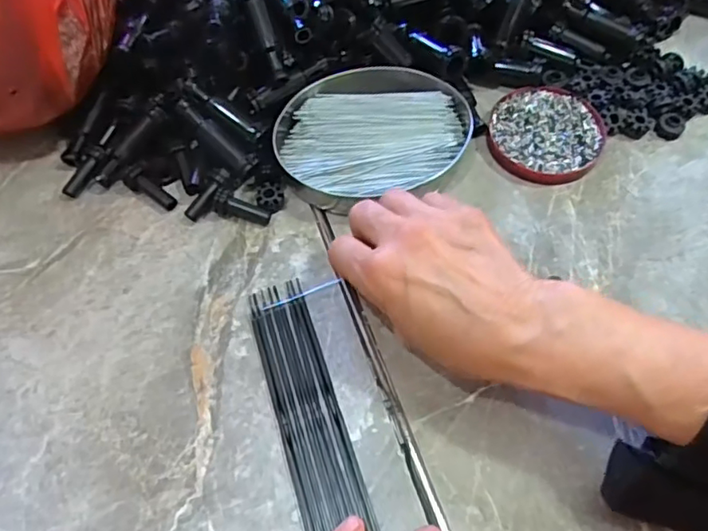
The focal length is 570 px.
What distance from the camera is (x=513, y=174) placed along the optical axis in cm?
40.3

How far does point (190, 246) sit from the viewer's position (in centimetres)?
37.6

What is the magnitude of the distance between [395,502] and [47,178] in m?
0.318

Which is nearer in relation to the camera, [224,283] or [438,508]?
[438,508]

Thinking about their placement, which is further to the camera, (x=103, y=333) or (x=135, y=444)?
(x=103, y=333)

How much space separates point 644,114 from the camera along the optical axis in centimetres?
41.4

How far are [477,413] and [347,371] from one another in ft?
0.256

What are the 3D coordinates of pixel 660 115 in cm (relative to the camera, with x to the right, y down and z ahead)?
(22.3, -10.9, 41.5)

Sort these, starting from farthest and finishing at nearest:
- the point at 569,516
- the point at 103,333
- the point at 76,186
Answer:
the point at 76,186 → the point at 103,333 → the point at 569,516

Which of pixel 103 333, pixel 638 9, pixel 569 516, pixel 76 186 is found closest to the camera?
pixel 569 516

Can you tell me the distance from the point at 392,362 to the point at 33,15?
0.966ft

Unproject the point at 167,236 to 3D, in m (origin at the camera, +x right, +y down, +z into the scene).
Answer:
(-0.124, -0.019, 0.380)

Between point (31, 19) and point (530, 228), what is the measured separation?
33.4cm

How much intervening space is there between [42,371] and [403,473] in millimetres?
217

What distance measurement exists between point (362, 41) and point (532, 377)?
26.7 cm

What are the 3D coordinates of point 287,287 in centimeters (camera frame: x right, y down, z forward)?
(-4.2, 1.4, 36.1)

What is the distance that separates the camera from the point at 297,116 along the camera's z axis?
40.9cm

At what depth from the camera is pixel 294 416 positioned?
0.321 m

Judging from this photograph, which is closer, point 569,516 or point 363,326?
point 569,516

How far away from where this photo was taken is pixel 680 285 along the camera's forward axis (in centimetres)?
36.1

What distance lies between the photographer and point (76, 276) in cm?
36.5

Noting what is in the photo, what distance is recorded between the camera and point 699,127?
0.420 metres

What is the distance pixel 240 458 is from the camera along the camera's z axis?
31.2 centimetres
